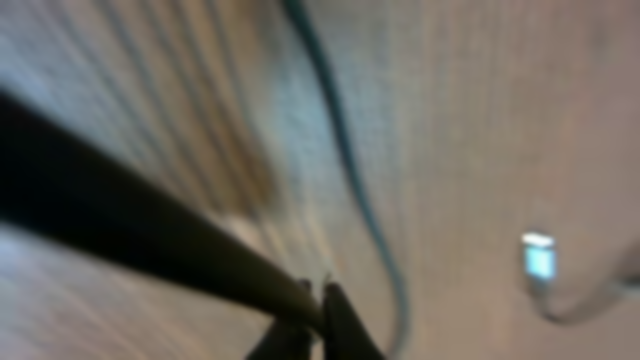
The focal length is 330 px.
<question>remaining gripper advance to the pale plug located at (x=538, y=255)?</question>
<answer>Roughly 11.0 centimetres.</answer>
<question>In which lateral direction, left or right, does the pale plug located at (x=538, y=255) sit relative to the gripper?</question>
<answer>Right.</answer>
